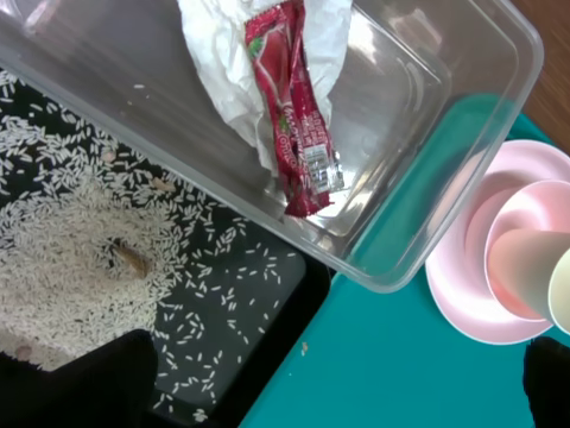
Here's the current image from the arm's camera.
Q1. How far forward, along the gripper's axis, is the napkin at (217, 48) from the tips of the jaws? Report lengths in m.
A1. I'd say 0.195 metres.

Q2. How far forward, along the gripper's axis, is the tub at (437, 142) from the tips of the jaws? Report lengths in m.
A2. I'd say 0.235 metres.

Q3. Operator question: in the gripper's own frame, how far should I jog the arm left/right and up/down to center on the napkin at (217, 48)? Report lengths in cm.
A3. The gripper should go 7.9 centimetres to the left and 6.0 centimetres up.

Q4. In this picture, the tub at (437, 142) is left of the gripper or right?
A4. Confirmed: right.

